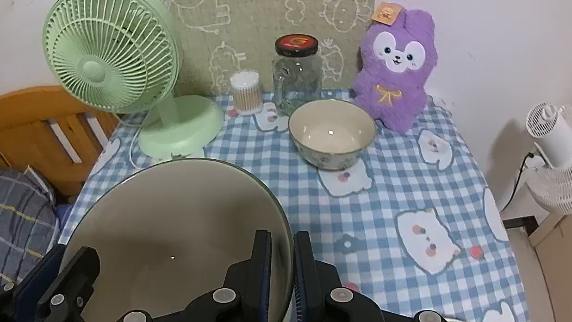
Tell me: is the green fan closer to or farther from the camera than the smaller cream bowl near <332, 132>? closer
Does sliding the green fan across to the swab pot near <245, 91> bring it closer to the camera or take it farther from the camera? farther
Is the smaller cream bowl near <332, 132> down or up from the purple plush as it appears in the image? down
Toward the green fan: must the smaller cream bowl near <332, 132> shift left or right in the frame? left
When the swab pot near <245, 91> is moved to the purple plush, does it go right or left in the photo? right
